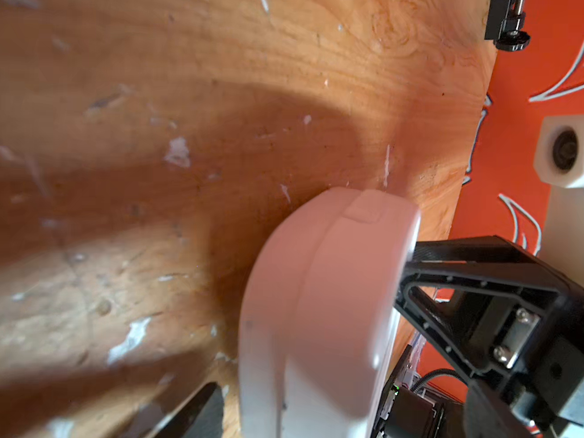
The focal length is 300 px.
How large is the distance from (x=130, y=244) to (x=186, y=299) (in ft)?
0.08

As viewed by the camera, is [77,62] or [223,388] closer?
[77,62]

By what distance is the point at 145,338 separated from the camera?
3.30 inches

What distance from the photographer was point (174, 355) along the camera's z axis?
0.09 m

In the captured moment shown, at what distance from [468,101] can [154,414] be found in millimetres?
397

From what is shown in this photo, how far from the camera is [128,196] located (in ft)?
0.23

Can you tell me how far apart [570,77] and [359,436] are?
1.959ft

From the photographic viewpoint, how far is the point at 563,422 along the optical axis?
0.12m

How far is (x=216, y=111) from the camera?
0.267ft

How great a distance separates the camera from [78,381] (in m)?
0.07

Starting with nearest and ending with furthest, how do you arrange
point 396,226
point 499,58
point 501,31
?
point 396,226 → point 501,31 → point 499,58

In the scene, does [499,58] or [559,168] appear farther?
[499,58]

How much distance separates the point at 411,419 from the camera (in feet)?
1.30

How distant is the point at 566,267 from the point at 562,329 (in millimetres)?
42

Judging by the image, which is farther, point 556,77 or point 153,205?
point 556,77

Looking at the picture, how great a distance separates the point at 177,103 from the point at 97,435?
0.08 m

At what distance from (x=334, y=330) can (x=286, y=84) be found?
0.232ft

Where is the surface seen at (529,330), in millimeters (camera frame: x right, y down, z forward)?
(113, 50, 125)

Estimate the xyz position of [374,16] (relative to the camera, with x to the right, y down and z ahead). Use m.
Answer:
(0.036, -0.080, 0.125)

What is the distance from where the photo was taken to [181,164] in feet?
0.26

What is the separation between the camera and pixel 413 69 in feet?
0.57

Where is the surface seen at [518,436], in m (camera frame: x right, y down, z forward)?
(0.055, 0.050, 0.063)

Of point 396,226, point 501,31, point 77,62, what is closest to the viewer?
point 77,62
